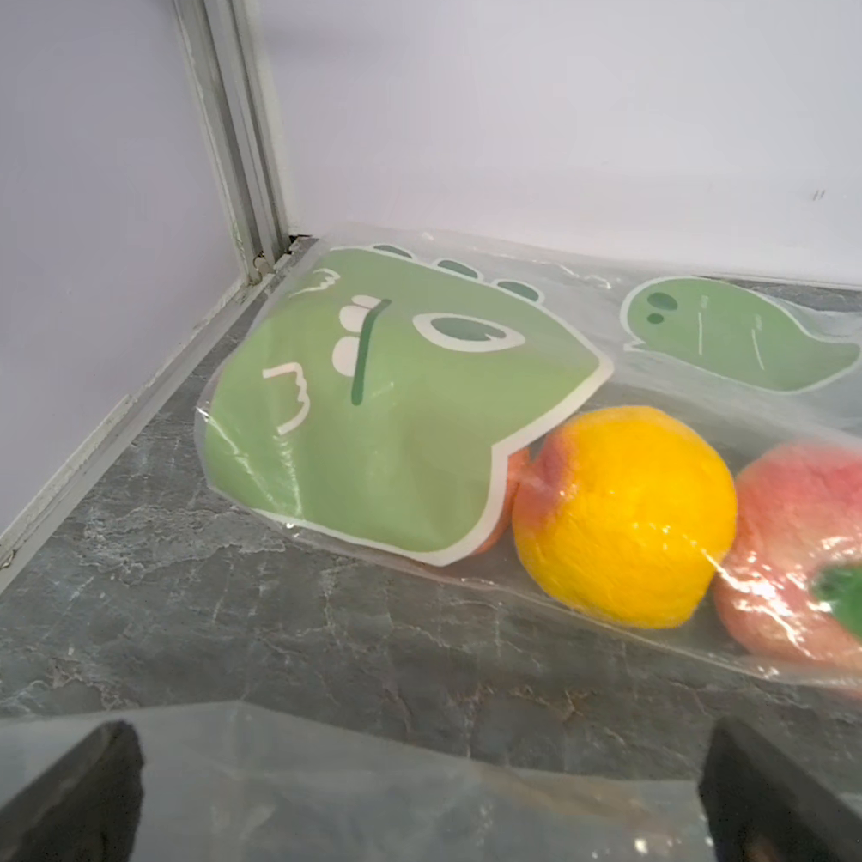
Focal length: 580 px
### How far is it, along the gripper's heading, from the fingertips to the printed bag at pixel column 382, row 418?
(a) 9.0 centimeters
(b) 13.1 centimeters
(b) 13.1 centimeters

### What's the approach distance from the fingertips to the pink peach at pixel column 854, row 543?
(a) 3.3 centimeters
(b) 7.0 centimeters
(b) 7.0 centimeters

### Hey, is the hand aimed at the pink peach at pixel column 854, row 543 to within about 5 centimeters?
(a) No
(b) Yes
(a) No

